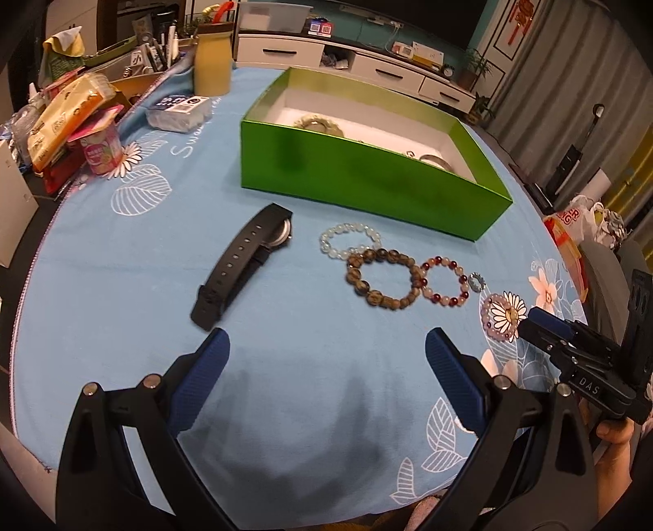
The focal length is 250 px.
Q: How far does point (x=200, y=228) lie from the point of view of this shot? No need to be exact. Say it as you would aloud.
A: one hundred ninety-two millimetres
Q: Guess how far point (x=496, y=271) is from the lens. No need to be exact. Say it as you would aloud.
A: two hundred fifty-one millimetres
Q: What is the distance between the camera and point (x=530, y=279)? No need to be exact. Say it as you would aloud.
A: two hundred sixty-four millimetres
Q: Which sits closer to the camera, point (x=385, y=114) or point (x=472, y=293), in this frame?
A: point (x=472, y=293)
